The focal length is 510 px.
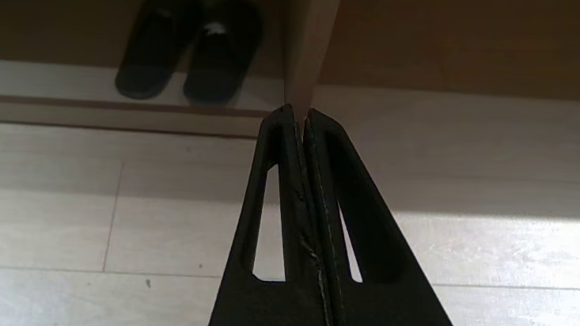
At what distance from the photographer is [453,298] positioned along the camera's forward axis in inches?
30.83

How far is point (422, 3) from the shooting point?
3.712 feet

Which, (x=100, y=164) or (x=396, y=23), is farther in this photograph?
(x=396, y=23)

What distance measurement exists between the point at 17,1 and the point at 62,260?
48.0 cm

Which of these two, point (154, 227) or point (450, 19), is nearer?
point (154, 227)

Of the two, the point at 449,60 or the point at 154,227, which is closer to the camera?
the point at 154,227

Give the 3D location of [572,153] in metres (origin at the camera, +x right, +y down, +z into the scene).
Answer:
(0.521, -0.019, 0.978)

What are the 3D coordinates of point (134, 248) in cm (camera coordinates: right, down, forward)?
(-23.3, 12.5, 74.8)

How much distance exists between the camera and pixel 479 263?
0.83 m

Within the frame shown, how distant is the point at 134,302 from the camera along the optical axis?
70.5 centimetres

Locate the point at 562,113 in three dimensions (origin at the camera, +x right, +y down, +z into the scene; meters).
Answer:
(0.531, -0.098, 1.027)

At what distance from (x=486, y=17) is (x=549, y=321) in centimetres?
66.1

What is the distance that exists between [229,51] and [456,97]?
0.45 m

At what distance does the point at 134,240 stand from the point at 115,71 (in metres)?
0.28

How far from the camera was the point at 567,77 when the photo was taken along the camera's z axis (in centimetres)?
108.4

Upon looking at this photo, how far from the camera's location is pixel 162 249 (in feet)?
2.47

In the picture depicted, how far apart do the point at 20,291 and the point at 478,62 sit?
0.93 m

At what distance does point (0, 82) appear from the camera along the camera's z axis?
77.6 centimetres

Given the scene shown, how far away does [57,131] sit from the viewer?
2.729 feet

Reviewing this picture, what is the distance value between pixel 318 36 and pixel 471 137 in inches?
16.40

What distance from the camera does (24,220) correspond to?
0.74 meters
